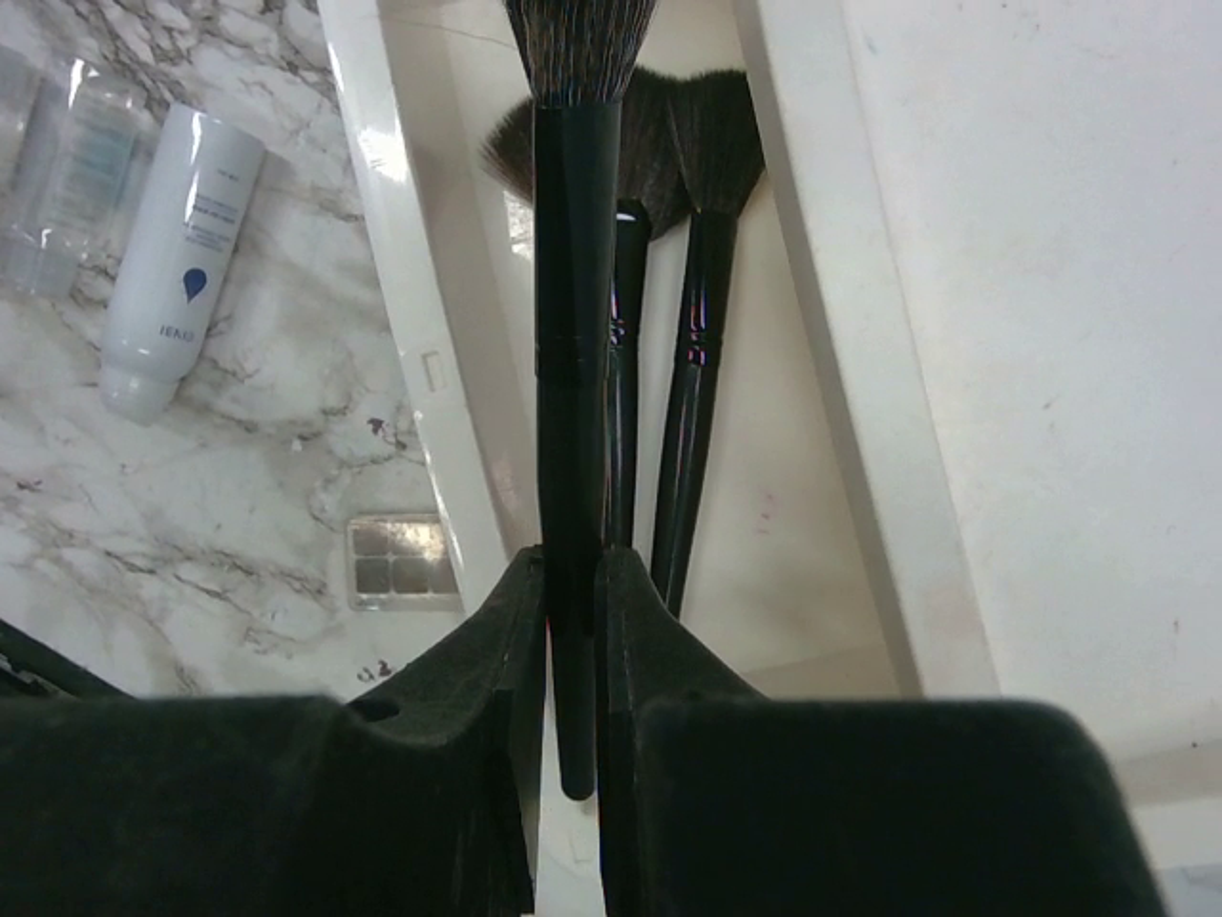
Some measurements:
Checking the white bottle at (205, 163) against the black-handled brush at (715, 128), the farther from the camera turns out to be the white bottle.
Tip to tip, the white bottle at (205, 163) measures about 15 cm.
